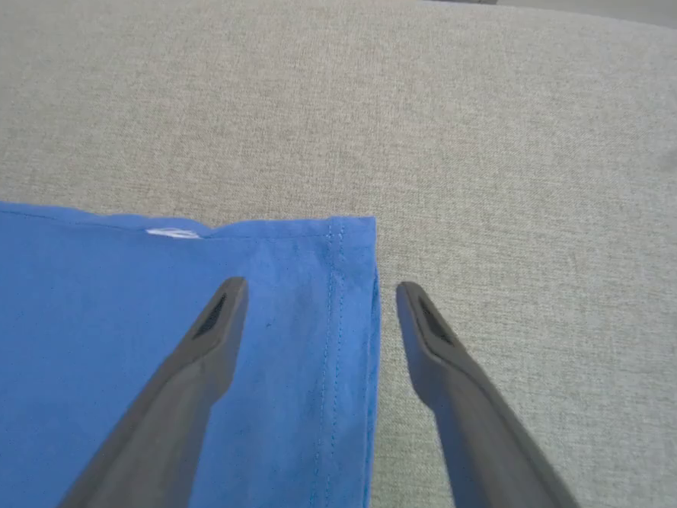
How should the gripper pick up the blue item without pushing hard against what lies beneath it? Pinch it gently at a corner or edge and lift it slowly.
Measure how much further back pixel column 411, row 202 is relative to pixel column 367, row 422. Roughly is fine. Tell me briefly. Looks like 4 cm.
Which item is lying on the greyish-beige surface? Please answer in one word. Cloth
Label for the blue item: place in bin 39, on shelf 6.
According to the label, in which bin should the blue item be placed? Bin 39
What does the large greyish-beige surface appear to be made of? Woven fabric
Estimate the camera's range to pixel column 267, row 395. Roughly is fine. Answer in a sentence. Pixel column 267, row 395 sits about 14 cm away.
